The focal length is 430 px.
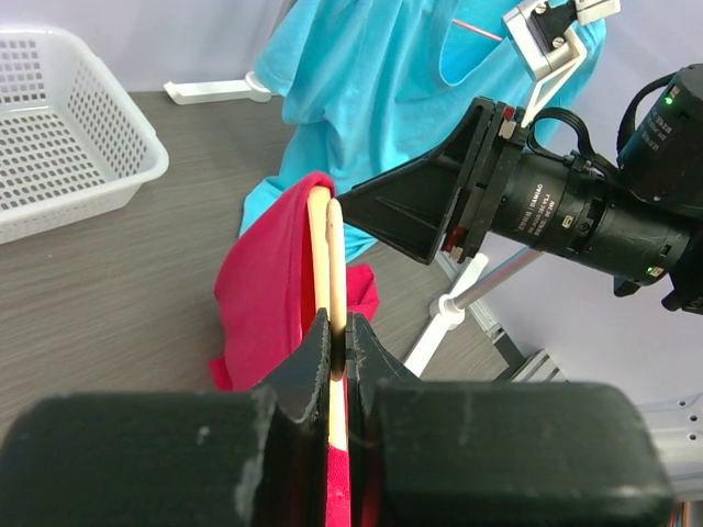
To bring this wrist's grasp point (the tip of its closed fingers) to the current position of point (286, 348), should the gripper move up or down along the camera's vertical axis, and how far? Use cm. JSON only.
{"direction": "down", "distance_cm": 3.2}

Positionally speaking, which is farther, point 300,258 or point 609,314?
point 609,314

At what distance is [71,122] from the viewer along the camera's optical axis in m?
0.605

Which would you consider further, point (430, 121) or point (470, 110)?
point (430, 121)

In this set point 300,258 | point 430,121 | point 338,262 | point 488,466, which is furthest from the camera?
point 430,121

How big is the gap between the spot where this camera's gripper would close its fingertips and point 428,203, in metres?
0.138

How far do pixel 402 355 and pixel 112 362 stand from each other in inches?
15.69

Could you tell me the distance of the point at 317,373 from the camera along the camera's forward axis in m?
0.091

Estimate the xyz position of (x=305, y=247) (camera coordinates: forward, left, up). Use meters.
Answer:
(0.271, 0.029, 0.011)

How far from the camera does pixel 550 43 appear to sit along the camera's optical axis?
0.225 metres

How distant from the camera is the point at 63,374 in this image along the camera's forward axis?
1.487ft

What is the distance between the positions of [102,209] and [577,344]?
2.651 ft

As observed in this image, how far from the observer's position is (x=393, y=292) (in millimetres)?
740

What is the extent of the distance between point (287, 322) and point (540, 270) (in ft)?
2.165

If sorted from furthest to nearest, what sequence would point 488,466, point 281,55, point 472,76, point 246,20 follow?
point 246,20 > point 472,76 > point 281,55 > point 488,466

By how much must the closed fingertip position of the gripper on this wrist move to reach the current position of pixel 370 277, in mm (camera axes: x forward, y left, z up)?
(565, -33, -1)

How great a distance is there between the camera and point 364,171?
26.94 inches

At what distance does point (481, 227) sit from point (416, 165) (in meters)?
0.053

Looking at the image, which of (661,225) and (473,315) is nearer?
(661,225)

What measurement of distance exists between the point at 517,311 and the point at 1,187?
33.47 inches

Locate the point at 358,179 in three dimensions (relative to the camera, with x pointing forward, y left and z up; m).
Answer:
(0.691, -0.010, 0.138)

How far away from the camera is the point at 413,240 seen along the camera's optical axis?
0.909 feet

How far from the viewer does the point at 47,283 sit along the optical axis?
1.614 feet

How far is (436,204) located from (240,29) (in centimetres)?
64.3

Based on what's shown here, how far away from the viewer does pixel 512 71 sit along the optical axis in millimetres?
576

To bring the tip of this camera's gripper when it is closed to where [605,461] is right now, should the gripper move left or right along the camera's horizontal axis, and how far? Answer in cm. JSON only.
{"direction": "right", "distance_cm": 2.2}

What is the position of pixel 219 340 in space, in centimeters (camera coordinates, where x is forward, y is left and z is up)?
(55.1, 17.1, -9.6)
